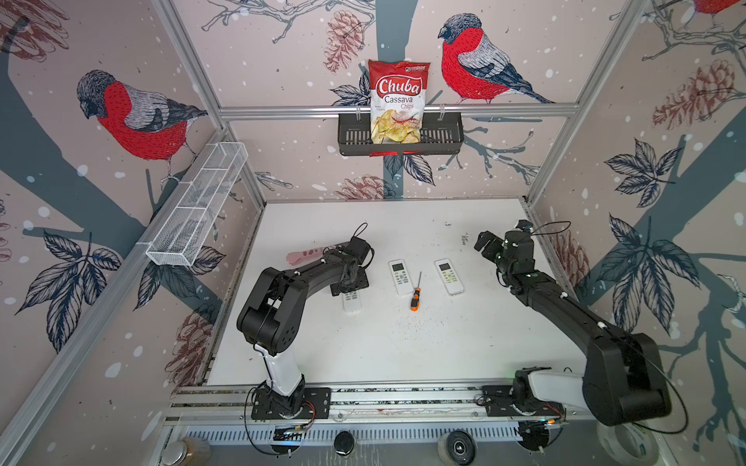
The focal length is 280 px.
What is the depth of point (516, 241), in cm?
66.2
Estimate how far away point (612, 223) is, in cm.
82.6
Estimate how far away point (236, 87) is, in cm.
91.1
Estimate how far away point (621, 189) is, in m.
0.789
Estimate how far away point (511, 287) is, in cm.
65.2
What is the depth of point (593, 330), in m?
0.468
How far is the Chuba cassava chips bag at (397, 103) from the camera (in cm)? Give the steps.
Opposite edges: (369, 101), (425, 105)
Actual size ~ 17.3 cm
Apparent size = sqrt((425 - 369)**2 + (105 - 101)**2) = 56 px
Distance = focal length * actual size / apparent size = 280 * 17.3 / 56 = 86.5 cm
